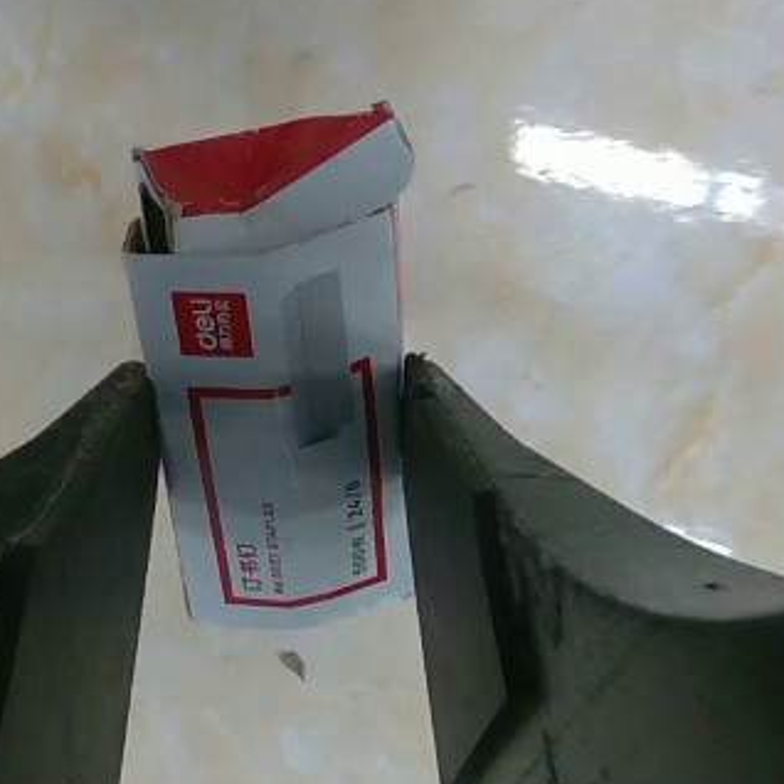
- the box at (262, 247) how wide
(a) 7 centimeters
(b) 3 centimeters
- b
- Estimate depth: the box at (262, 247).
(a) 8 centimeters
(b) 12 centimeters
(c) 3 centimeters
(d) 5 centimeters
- b
